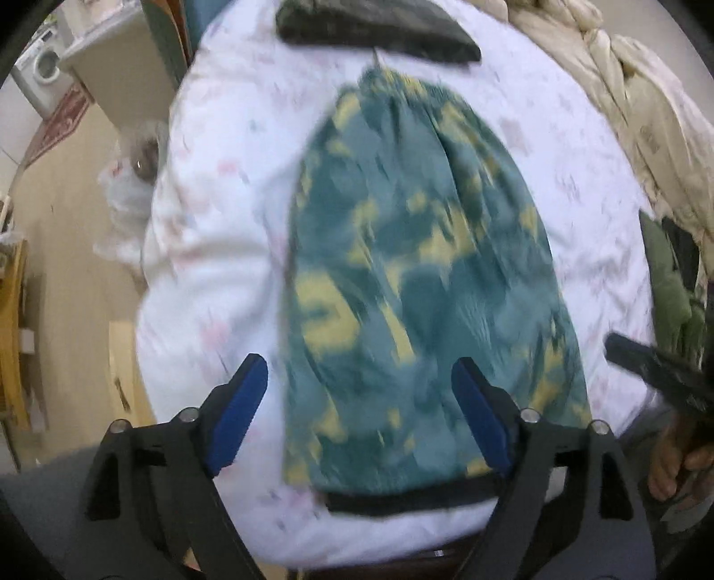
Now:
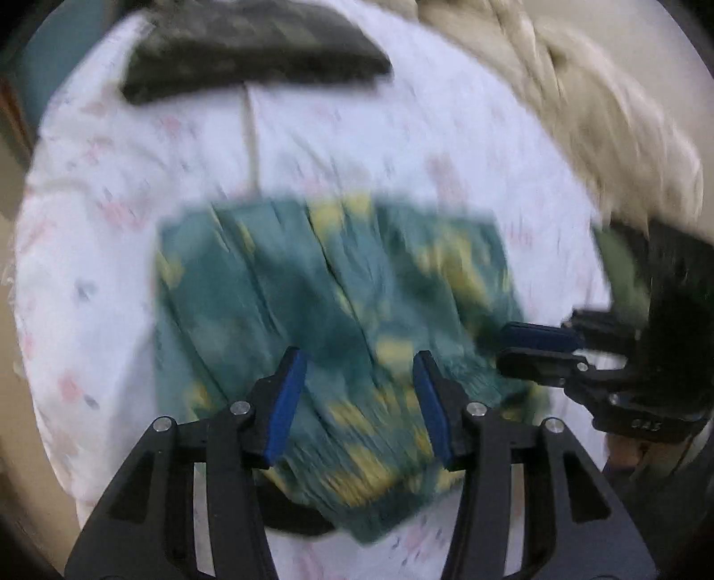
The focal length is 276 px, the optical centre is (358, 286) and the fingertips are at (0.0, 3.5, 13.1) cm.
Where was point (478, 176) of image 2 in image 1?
[539, 138]
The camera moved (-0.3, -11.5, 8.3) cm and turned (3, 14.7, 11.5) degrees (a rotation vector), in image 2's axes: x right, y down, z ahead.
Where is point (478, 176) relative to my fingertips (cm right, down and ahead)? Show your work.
Match in image 1: (539, 138)
Lens distortion: too large to triangulate
Depth by eye: about 28.5 cm
Right of the camera: about 14.1 cm
Down from the camera: about -13.1 cm
From the fingertips = (right, down, depth) - fingertips = (14.1, -13.1, 28.5) - (0.0, 3.5, 13.1) = (14.1, -16.6, 15.4) cm
Would the fingertips close on that exact spot? no
